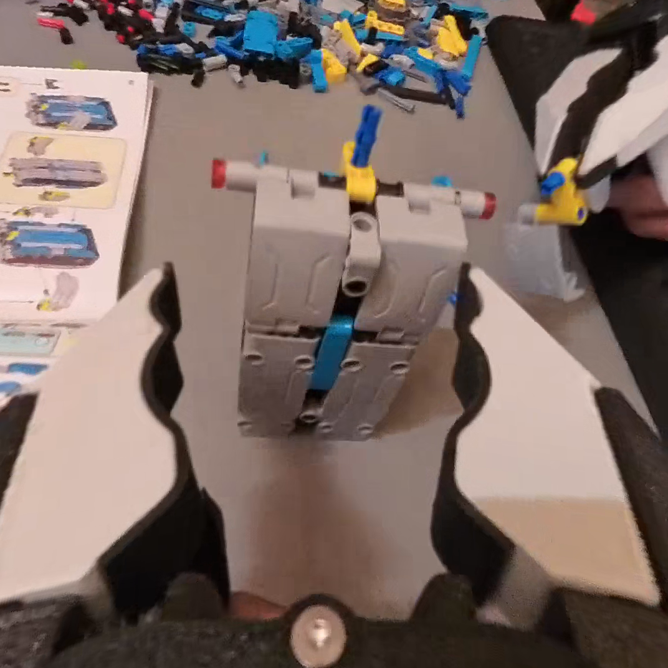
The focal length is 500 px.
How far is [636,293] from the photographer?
27.8 cm

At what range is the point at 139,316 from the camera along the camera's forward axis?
0.106 meters

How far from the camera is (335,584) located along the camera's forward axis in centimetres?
18.7

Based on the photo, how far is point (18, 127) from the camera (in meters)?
0.271

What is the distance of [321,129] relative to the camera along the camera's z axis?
329 millimetres

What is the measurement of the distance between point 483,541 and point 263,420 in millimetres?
133

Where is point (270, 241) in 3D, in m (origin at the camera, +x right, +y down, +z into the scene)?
(-0.016, -0.023, 0.125)

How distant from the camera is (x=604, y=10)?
2.211 meters

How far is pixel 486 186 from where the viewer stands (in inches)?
12.94

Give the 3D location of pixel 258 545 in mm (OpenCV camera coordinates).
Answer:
(-28, 78, 188)

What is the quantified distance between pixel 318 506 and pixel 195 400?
0.220 feet

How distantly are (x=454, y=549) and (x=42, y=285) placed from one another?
0.682ft

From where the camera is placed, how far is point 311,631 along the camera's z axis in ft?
0.180

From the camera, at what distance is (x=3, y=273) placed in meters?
0.213

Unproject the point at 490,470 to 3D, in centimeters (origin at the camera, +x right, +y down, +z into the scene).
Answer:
(2.3, 2.0, 7.5)
